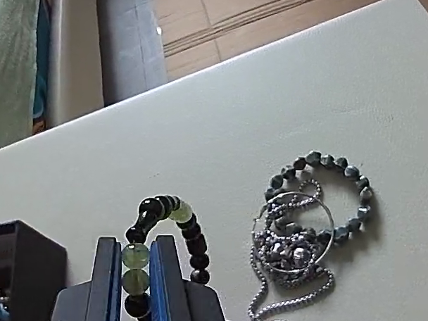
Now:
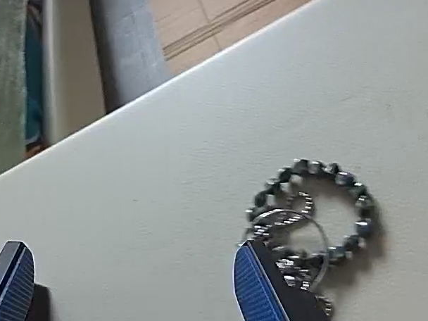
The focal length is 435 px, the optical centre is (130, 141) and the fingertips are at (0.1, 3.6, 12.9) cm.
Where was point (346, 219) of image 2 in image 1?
[350, 205]
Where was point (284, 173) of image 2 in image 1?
[298, 162]
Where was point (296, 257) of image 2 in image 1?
[306, 233]
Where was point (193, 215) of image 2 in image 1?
[210, 192]
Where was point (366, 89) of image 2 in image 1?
[371, 101]
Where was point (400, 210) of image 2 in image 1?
[396, 204]
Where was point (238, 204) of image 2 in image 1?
[253, 185]
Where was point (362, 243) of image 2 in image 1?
[362, 227]
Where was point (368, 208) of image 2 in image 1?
[369, 198]
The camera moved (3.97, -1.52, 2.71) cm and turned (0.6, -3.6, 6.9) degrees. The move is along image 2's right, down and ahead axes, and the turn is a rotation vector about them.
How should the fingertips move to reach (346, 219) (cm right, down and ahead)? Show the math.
Match in image 1: (350, 205)
Lens distortion: too large to triangulate
Depth ≈ 20.2 cm
Right of the camera ≈ 11.2 cm
Down from the camera ≈ 4.0 cm
From the fingertips = (right, down, depth) − fingertips = (11.2, 4.0, 20.2) − (0.1, 3.6, 12.9) = (11.1, 0.4, 7.3) cm
Is that point where the fingertips would close? no
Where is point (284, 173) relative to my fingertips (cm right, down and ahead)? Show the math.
Match in image 1: (298, 162)
Lens distortion: too large to triangulate
Depth ≈ 22.6 cm
Right of the camera ≈ 8.4 cm
Down from the camera ≈ 1.8 cm
From the fingertips = (right, down, depth) − fingertips = (8.4, 1.8, 22.6) − (0.1, 3.6, 12.9) = (8.3, -1.8, 9.7) cm
Is that point where the fingertips would close? no
